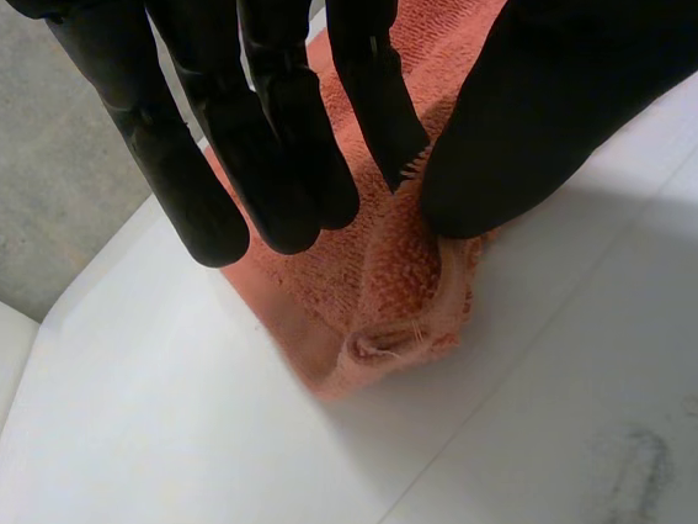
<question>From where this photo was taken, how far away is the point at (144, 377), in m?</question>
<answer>0.238</answer>
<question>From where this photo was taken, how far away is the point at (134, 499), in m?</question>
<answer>0.178</answer>
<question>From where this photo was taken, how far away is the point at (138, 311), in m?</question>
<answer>0.309</answer>
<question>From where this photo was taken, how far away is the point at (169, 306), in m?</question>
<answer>0.276</answer>
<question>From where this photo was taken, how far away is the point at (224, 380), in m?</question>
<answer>0.184</answer>
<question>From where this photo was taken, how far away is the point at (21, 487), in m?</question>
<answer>0.265</answer>
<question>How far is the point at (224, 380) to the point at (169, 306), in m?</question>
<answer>0.109</answer>
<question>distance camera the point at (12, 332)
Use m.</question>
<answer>0.492</answer>
